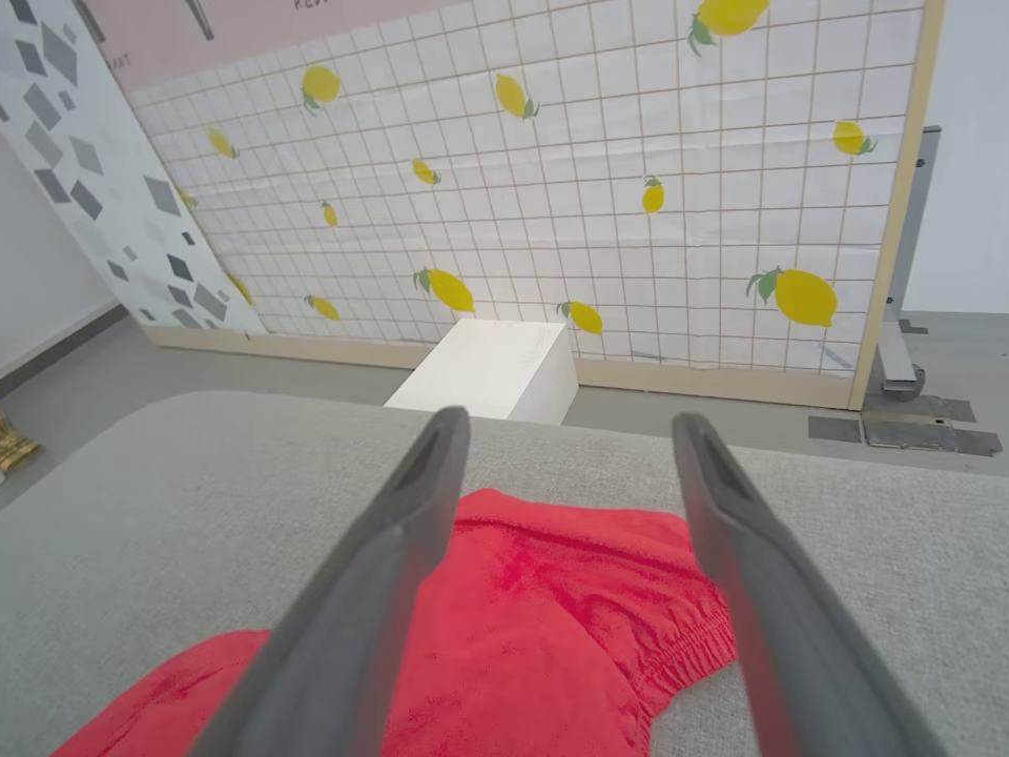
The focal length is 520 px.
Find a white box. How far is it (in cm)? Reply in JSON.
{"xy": [496, 369], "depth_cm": 82.8}
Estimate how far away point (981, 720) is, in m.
0.190
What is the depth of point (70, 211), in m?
1.226
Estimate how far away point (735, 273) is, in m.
0.733
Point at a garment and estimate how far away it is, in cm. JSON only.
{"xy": [572, 627], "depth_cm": 21.7}
